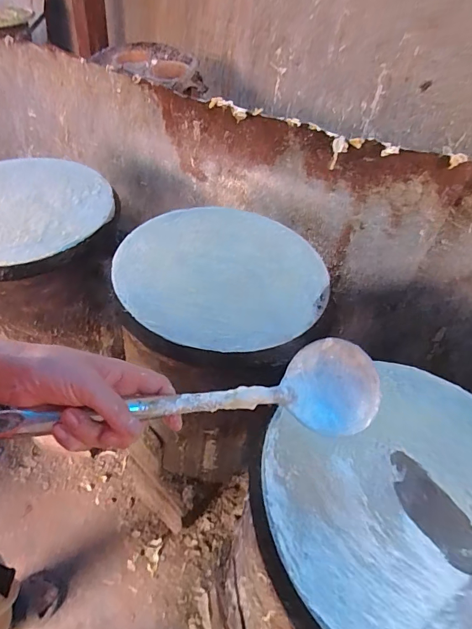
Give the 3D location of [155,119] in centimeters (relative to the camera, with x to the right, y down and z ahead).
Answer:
(-20.4, -49.1, 95.8)

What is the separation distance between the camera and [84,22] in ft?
5.440

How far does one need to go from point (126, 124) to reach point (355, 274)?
728 mm

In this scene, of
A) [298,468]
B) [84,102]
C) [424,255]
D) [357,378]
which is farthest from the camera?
[84,102]

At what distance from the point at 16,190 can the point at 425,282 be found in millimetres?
934

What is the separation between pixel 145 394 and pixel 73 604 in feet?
3.362

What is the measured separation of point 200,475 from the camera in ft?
2.954

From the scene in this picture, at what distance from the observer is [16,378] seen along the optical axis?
297 millimetres

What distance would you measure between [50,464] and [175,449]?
0.663 m

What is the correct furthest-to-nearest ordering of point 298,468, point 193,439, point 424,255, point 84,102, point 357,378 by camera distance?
point 84,102 → point 424,255 → point 193,439 → point 298,468 → point 357,378

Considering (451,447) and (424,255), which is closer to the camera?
(451,447)

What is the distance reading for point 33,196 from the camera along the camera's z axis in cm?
79.3

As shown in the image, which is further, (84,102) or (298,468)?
(84,102)

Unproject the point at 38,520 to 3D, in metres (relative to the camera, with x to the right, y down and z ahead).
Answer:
(-0.575, 0.594, 1.175)

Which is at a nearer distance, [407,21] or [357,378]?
[357,378]

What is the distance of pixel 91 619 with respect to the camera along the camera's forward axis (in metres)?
1.040

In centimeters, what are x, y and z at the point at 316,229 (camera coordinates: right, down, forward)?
(20.1, -21.4, 98.7)

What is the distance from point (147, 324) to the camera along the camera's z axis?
597 mm

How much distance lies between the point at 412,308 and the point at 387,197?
31.6 centimetres

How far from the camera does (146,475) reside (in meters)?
1.020

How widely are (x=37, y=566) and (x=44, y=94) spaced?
134.5 cm

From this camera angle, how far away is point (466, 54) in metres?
0.811

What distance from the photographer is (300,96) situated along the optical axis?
3.830 ft
